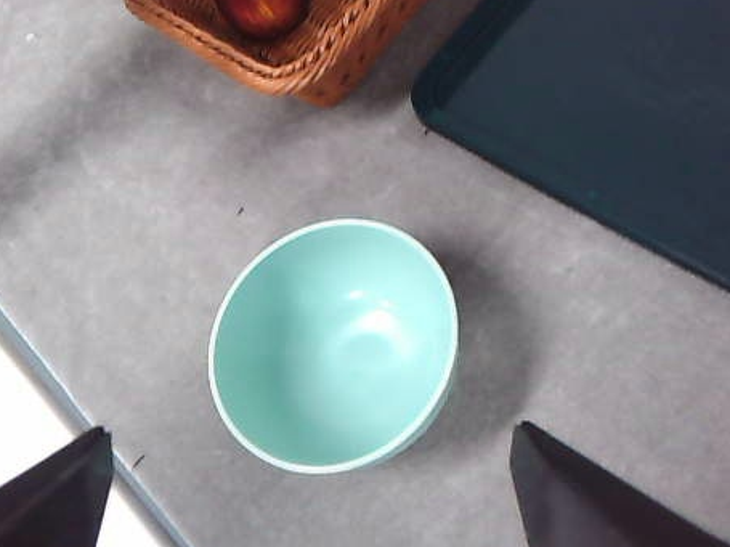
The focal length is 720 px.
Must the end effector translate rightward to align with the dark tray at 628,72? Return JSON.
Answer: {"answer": true}
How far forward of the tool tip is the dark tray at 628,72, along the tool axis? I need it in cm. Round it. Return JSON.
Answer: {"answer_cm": 29}
